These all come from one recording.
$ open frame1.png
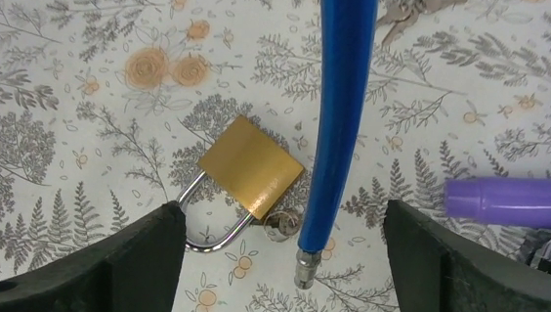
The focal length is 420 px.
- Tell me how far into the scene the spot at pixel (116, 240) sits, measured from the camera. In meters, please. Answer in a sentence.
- I'd say 0.107m.
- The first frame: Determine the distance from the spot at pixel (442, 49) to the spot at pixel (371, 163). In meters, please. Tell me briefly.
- Best guess: 0.107m.
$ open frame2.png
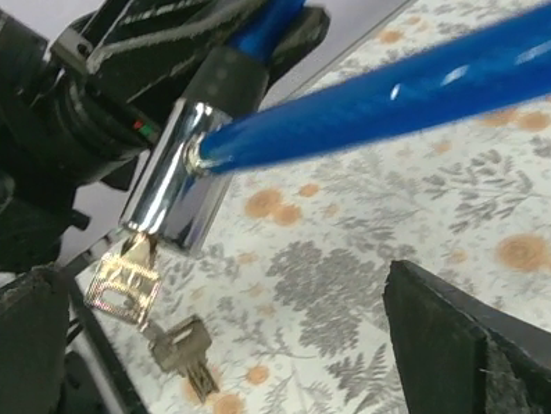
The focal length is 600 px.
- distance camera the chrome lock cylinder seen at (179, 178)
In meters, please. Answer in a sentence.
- The camera is 0.163m from the chrome lock cylinder seen at (179, 178).
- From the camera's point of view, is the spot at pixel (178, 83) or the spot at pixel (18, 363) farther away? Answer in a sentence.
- It's the spot at pixel (178, 83).
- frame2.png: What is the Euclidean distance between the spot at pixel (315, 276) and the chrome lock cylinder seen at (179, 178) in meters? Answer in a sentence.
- My estimate is 0.436m.
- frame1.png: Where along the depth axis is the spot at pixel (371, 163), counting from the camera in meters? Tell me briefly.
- 0.310m, roughly.
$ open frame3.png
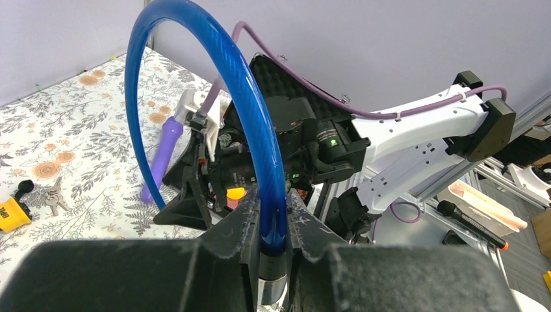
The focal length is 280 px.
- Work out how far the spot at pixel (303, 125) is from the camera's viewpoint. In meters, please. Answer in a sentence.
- That's 0.315m.
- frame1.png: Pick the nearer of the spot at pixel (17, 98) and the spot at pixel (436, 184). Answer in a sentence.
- The spot at pixel (436, 184) is nearer.
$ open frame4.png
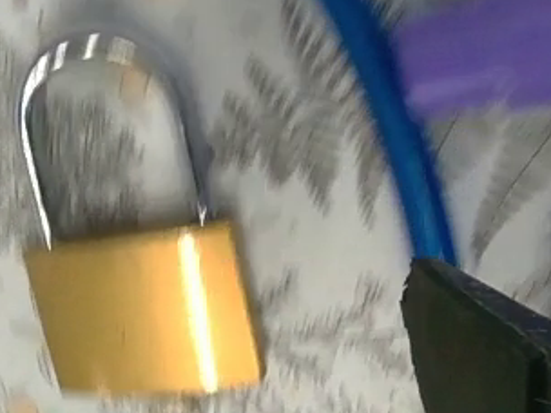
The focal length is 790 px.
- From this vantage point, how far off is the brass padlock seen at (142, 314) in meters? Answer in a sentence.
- It's roughly 0.227m from the lens.
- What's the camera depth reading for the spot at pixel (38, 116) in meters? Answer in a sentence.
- The camera is 0.231m from the spot at pixel (38, 116).
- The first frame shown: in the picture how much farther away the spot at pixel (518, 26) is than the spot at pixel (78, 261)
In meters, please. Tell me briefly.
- Approximately 0.227m.
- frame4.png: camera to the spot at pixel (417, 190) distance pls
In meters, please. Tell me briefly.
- 0.211m or so.
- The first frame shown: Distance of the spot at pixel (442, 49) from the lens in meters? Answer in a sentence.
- It's 0.325m away.
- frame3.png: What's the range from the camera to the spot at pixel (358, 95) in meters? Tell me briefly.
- Around 0.801m.
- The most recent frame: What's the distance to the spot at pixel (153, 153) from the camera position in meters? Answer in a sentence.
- The camera is 0.229m from the spot at pixel (153, 153).
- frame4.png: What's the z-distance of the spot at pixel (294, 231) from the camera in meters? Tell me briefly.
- Roughly 0.230m from the viewpoint.
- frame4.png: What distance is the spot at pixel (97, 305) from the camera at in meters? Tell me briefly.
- Approximately 0.229m.
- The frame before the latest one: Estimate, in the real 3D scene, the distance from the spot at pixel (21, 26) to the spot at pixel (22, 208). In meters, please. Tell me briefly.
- Straight line: 0.366m.
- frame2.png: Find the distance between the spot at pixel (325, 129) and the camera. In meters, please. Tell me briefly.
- About 0.128m.
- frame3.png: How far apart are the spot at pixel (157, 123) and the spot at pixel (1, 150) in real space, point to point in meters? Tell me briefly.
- Somewhere around 0.294m.
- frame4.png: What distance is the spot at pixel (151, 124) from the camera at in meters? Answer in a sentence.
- The camera is 0.226m from the spot at pixel (151, 124).
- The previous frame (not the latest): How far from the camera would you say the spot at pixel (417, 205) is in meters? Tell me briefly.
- 0.871m.
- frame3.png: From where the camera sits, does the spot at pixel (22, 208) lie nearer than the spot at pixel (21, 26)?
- Yes.
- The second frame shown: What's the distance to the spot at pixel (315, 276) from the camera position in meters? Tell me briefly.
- About 0.588m.
